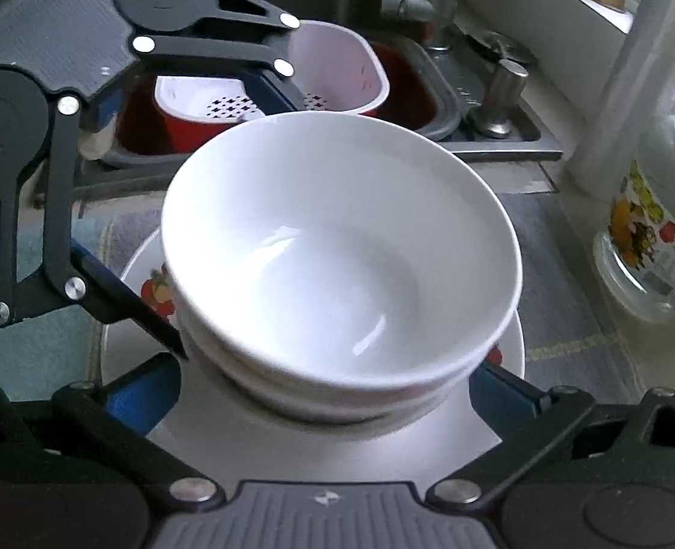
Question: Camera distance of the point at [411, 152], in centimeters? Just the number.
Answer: 13.5

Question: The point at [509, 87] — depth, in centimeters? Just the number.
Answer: 32.7

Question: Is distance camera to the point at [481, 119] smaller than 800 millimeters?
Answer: Yes

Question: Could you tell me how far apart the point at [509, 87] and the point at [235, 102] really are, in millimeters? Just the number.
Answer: 279

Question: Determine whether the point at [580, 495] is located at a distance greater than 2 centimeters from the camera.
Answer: Yes

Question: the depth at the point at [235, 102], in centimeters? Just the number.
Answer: 44.5

